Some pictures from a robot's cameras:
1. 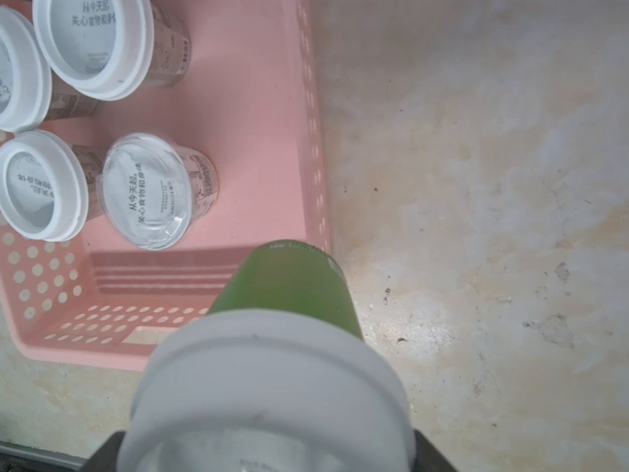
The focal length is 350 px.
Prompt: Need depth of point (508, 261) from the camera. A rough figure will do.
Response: It's about 247 mm away.

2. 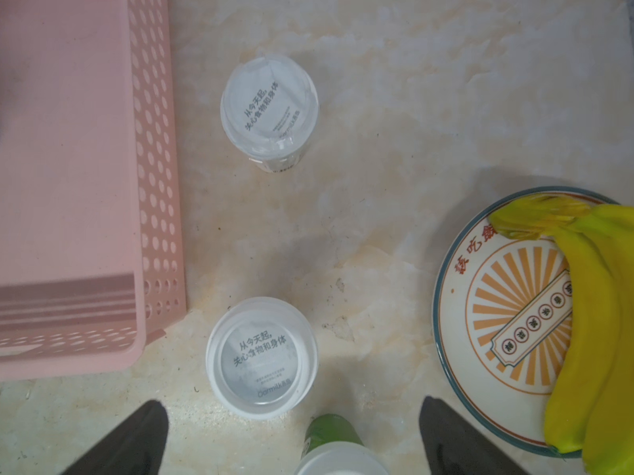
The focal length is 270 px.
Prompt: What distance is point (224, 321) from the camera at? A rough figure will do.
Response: Its depth is about 163 mm.

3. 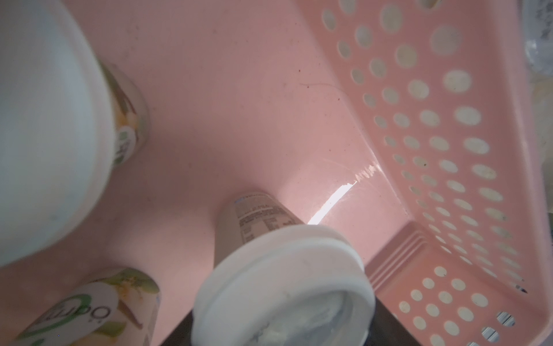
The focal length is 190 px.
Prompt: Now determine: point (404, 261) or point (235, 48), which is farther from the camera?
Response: It's point (404, 261).

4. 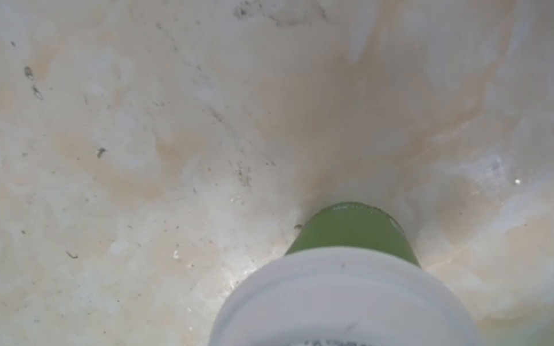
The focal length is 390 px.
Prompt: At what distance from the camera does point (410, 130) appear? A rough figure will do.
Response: Roughly 133 mm.

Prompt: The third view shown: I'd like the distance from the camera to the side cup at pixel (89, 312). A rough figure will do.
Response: It's 91 mm away.

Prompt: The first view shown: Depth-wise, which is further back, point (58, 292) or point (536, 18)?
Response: Point (58, 292) is further away.

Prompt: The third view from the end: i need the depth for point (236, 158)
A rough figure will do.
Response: Close to 244 mm.

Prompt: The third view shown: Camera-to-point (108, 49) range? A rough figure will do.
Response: Roughly 86 mm.

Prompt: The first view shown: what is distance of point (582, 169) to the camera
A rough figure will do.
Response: About 225 mm.

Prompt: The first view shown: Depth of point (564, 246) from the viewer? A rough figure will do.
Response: 238 mm, roughly.

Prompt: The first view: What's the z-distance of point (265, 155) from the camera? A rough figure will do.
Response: Close to 257 mm.

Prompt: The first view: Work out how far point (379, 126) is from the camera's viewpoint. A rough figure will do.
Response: Maybe 239 mm.

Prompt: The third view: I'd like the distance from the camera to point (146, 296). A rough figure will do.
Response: That's 112 mm.

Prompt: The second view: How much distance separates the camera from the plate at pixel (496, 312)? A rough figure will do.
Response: I'd say 239 mm.

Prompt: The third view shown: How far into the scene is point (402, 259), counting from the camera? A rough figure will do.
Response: It's roughly 182 mm from the lens.

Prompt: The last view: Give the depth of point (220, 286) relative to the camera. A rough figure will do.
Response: Roughly 172 mm.

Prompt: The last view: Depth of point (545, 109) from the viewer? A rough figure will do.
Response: 120 mm or so.

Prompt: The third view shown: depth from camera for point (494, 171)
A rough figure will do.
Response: It's about 81 mm away.

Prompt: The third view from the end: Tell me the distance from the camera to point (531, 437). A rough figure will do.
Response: Depth: 226 mm.

